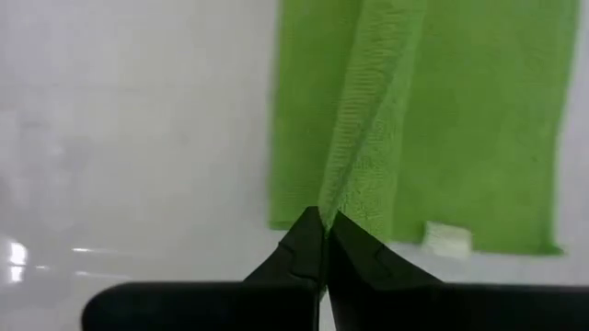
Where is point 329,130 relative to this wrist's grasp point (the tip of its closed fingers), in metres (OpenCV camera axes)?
(0.008, -0.039, 0.055)

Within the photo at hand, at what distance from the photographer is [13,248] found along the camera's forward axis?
0.670 feet

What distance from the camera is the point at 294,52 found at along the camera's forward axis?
16.1 cm

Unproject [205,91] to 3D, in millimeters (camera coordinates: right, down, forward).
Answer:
(-54, -45, 177)

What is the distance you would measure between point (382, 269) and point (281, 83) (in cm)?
12.5

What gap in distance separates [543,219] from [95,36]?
0.280 m

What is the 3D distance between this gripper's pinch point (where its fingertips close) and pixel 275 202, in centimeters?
7.0

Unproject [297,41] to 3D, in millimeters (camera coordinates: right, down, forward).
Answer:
(1, -67, 160)

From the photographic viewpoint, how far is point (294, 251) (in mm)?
70

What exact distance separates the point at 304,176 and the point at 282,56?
0.068 metres

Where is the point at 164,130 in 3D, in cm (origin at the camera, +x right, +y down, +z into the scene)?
(-8.1, -2.3, 18.2)

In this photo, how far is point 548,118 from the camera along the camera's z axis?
153 mm

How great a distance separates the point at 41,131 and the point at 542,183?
30.1 centimetres

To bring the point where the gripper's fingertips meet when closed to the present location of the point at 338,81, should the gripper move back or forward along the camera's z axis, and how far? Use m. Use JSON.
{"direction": "forward", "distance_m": 0.051}

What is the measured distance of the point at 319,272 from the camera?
0.209 ft

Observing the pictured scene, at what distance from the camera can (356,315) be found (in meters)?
0.067

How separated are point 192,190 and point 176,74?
0.232ft

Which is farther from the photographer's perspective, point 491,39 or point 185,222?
point 185,222

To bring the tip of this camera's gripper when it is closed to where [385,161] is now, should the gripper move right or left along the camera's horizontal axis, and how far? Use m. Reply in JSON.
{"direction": "right", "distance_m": 0.037}

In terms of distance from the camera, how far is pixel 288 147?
6.62 inches

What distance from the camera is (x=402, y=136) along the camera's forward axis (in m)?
0.158

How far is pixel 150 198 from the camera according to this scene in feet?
0.618

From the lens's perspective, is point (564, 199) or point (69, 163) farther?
point (69, 163)

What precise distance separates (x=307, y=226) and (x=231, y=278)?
0.121m
